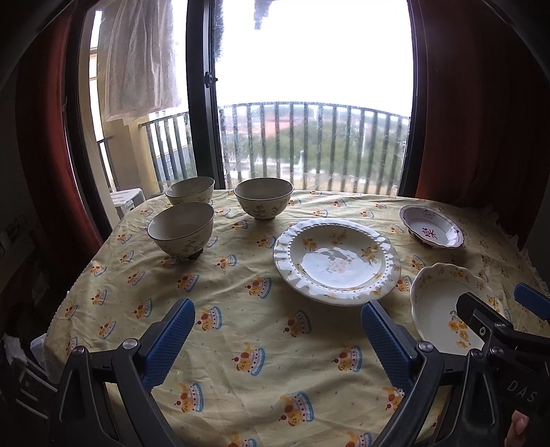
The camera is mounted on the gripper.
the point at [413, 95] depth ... 0.50 metres
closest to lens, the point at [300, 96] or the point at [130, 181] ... the point at [300, 96]
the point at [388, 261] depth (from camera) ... 0.30 metres
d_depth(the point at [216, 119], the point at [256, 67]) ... 0.11 metres
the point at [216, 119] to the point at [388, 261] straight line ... 0.71 metres
